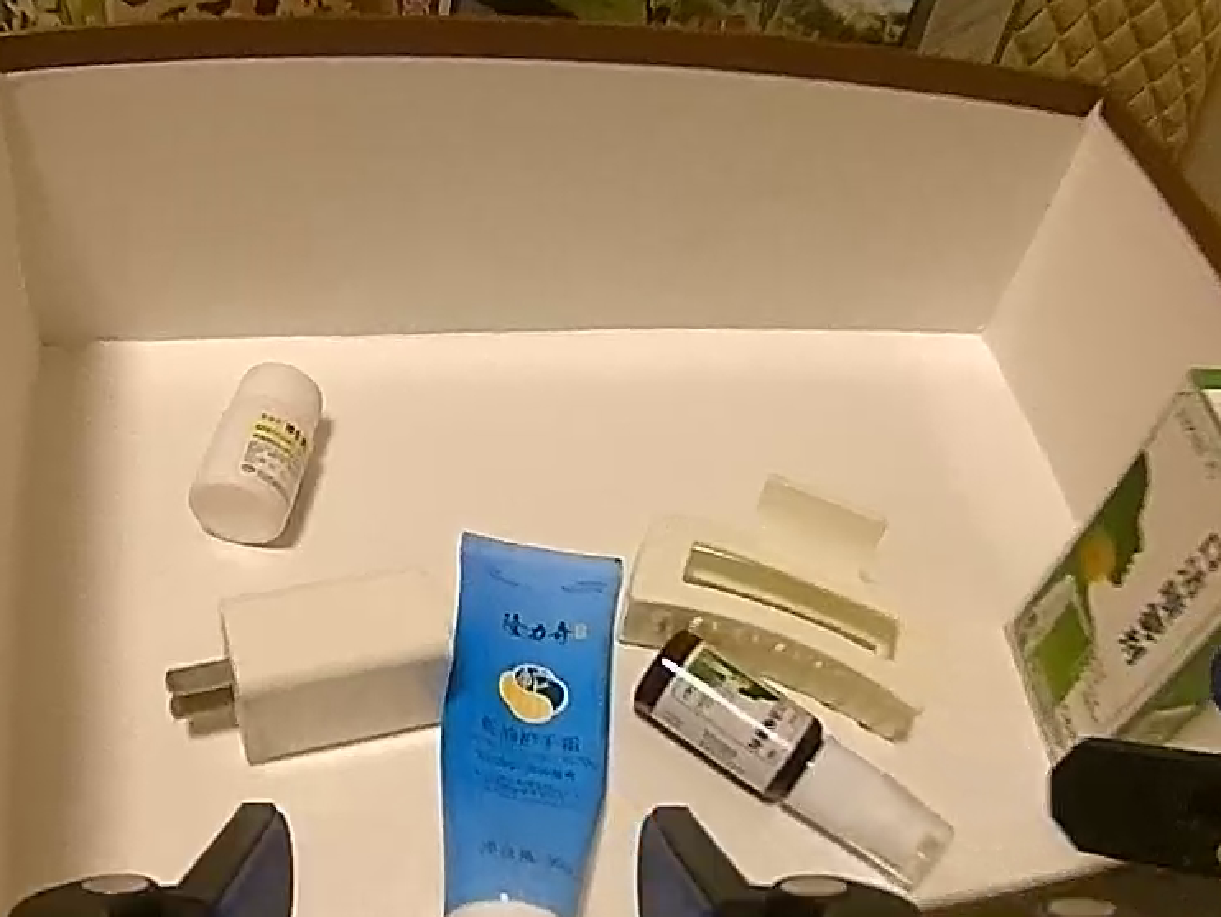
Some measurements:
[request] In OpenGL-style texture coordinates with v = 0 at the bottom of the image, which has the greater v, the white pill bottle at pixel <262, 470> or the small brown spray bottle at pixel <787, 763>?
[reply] The white pill bottle
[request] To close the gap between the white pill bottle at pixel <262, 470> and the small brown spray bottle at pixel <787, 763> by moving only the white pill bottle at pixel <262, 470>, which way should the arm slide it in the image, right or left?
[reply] Right
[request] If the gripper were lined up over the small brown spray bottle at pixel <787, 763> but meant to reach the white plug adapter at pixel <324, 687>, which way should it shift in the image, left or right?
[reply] Left
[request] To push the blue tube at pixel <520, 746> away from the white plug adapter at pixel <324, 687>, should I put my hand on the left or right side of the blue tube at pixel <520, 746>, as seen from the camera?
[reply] Left
